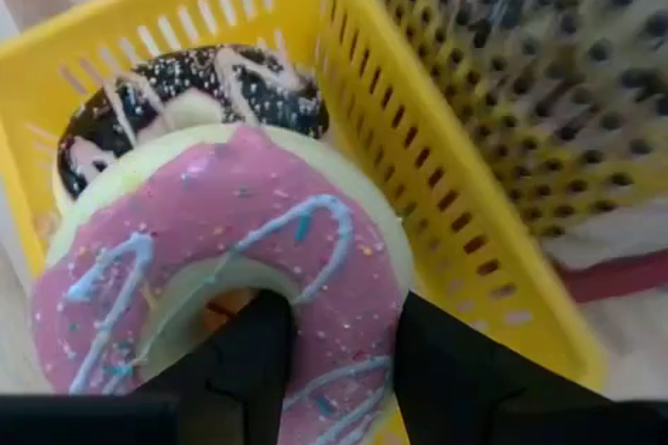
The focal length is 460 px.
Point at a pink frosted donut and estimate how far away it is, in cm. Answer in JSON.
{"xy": [232, 208], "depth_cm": 8.1}
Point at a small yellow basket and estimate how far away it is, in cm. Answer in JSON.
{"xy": [308, 12], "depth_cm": 16.0}
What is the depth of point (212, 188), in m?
0.081
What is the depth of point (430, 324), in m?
0.082
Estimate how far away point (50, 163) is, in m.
0.139
